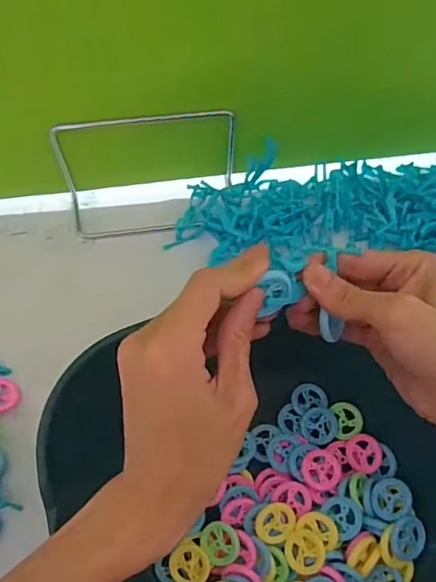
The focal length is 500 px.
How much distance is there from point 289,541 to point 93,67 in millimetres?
420

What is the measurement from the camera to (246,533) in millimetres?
332

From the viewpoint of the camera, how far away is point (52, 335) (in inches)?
17.64

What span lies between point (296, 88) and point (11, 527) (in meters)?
0.45

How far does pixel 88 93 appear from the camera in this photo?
0.47 m

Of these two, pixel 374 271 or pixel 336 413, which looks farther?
pixel 336 413

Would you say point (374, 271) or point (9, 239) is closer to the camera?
point (374, 271)

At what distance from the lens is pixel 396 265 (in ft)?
0.92

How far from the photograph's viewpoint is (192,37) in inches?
19.24

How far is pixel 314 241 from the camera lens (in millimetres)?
474

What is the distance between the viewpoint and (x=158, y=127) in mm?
498

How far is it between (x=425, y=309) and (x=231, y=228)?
0.24 metres

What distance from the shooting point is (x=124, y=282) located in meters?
0.47

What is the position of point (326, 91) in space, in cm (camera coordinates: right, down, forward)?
(9.9, -17.6, 48.9)

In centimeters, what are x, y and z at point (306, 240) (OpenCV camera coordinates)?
(8.1, -4.3, 47.2)

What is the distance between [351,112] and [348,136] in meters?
0.02

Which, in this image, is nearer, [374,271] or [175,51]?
[374,271]

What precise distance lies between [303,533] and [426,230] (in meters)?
0.28

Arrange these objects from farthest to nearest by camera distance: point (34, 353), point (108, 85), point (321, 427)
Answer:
point (108, 85) → point (34, 353) → point (321, 427)

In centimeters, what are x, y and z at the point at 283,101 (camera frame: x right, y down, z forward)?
(6.1, -17.2, 50.4)

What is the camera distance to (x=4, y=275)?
449mm

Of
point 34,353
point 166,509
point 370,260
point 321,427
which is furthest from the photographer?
point 34,353

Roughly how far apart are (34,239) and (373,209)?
1.004 ft
